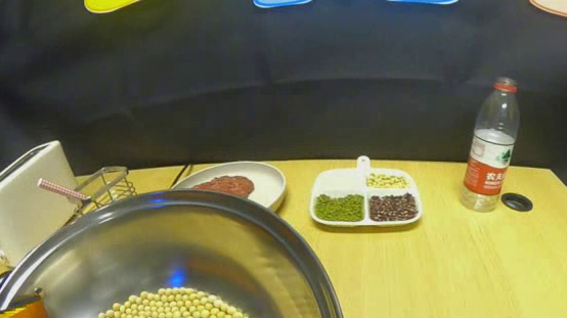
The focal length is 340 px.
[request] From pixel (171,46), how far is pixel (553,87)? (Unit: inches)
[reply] Roughly 28.3 inches
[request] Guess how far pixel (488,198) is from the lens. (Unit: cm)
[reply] Roughly 40.4 centimetres
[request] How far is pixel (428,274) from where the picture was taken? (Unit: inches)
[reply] Roughly 12.6 inches
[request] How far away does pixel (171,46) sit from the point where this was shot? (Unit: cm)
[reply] Roughly 60.3 centimetres
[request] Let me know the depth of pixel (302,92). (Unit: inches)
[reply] Roughly 23.5 inches
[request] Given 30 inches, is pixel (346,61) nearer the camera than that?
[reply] Yes
